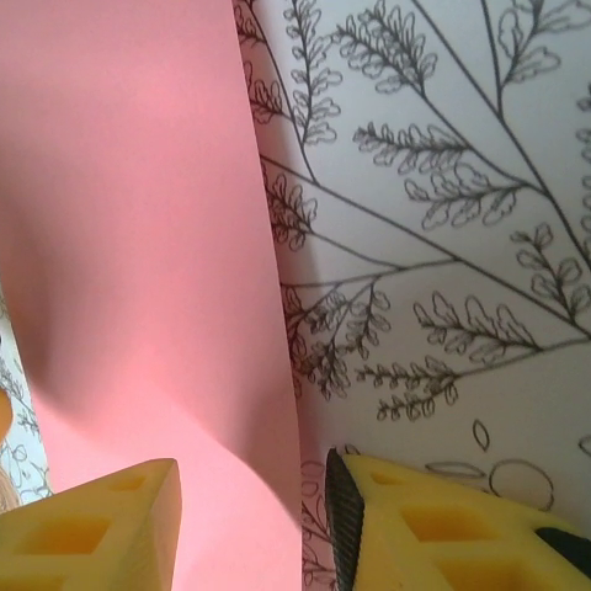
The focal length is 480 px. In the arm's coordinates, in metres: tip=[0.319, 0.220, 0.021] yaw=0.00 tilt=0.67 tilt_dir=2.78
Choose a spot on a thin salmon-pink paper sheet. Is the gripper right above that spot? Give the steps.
Thin salmon-pink paper sheet: pixel (104, 110)
Spot straight below the gripper: (280, 458)
Gap right in the picture ≈ -0.043 m
Gap up in the picture ≈ 0.073 m
Picture right, in the arm's axes = (cos(yaw), sin(yaw)) = (cos(0.00), sin(0.00)) = (1.000, 0.000)
Picture up, in the arm's axes = (-sin(yaw), cos(yaw)) = (0.000, 1.000)
Move = gap right × picture right + gap up × picture up = -0.043 × (1.000, 0.000) + 0.073 × (0.000, 1.000) = (-0.043, 0.073) m
Goal = tip + move = (0.319, 0.220) + (-0.043, 0.073) = (0.276, 0.293) m
Length of the move = √((-0.043)² + 0.073²) = 0.085 m
Lined up (within 0.02 m)? 0.085 ≥ 0.02, so no
